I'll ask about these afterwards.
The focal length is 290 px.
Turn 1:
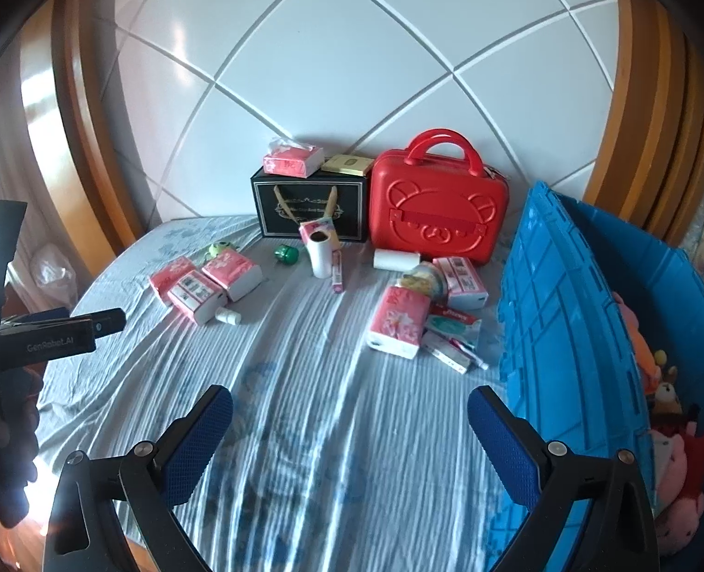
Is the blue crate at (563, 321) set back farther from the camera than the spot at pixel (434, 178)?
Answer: No.
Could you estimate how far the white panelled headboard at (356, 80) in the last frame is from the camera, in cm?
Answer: About 55 cm.
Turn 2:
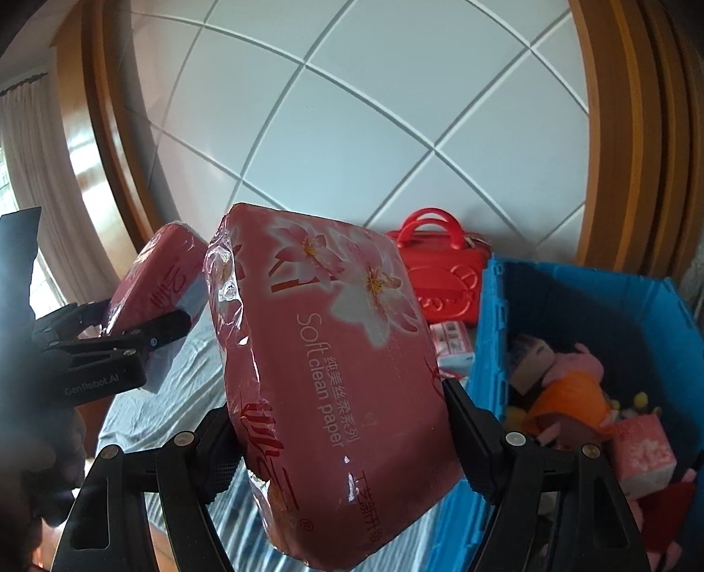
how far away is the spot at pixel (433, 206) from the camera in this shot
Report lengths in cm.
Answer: About 76 cm.
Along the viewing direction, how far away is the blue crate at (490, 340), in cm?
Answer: About 31 cm.
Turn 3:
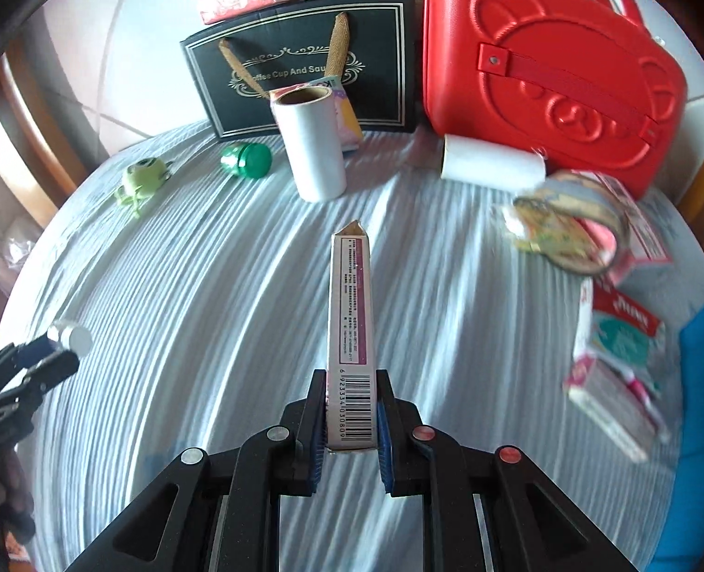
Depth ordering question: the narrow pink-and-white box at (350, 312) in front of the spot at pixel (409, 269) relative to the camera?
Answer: Yes.
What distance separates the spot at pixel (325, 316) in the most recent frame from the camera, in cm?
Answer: About 19 cm.
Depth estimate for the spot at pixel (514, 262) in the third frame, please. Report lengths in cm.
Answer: About 20 cm.
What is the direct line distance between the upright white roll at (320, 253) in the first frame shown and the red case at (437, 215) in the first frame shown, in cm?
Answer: About 26 cm.
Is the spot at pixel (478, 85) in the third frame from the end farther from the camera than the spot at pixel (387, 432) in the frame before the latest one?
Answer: Yes.
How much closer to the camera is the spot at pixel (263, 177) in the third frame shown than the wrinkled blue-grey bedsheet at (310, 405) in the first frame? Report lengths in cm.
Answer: 14 cm.
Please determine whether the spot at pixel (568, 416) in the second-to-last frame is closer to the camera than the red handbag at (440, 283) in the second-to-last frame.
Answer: Yes.
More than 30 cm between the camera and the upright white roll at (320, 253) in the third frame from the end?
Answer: Yes.
